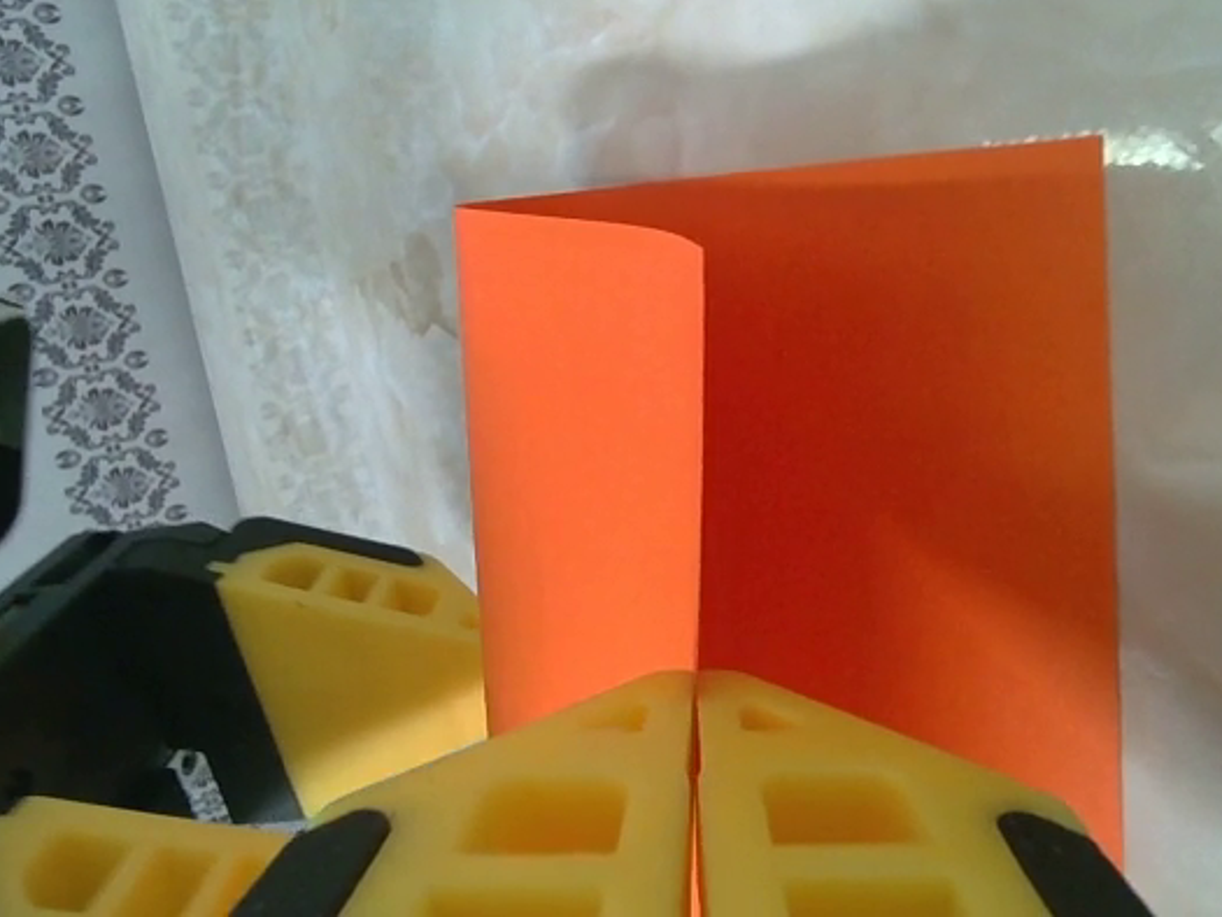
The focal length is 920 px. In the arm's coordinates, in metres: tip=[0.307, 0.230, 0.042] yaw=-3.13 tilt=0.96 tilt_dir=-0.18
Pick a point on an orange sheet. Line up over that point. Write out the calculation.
Orange sheet: at (790, 415)
Spot straight below the gripper: (888, 625)
Gap right in the image ≈ -0.018 m
Gap up in the image ≈ 0.022 m
Image right, in the arm's axes = (cos(yaw), sin(yaw)) = (cos(-3.13), sin(-3.13)) = (-1.000, -0.012)
Image up, in the arm's axes = (-sin(yaw), cos(yaw)) = (0.012, -1.000)
Move = gap right × image right + gap up × image up = -0.018 × (-1.000, -0.012) + 0.022 × (0.012, -1.000) = (0.018, -0.022) m
Target = tip + move = (0.307, 0.230) + (0.018, -0.022) = (0.325, 0.208) m
Length of the move = √(0.018² + (-0.022)²) = 0.028 m
Lined up before moving (within 0.02 m)? 0.028 ≥ 0.02, so no
